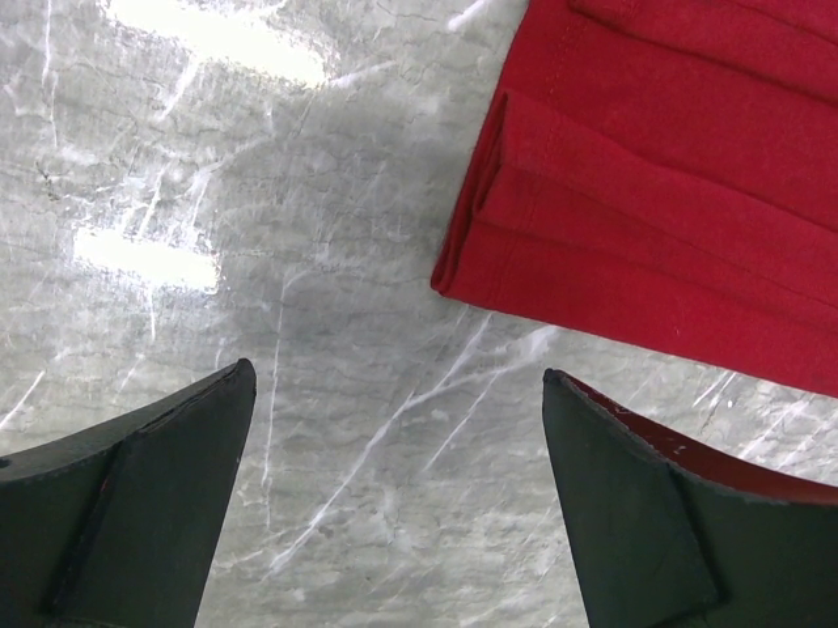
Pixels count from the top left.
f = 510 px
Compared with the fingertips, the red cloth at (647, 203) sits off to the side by 4 inches right.
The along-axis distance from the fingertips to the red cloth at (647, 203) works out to 3 inches.
